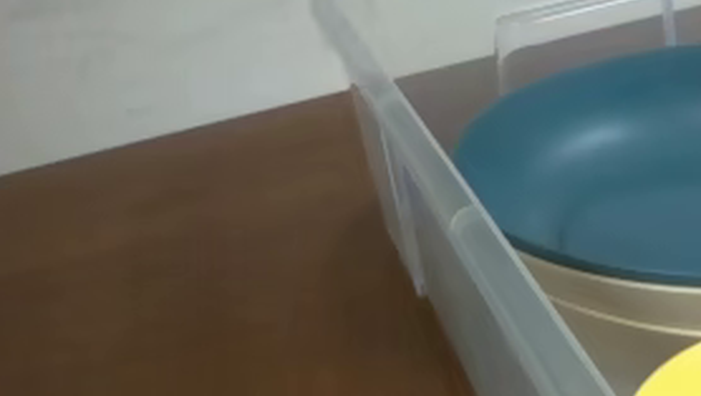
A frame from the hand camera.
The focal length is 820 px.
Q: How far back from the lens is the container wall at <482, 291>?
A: 7.4 inches
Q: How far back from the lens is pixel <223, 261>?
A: 18.2 inches
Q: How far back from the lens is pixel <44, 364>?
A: 15.9 inches
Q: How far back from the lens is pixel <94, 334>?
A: 16.6 inches
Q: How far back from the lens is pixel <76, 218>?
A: 20.9 inches
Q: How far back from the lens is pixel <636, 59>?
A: 16.7 inches
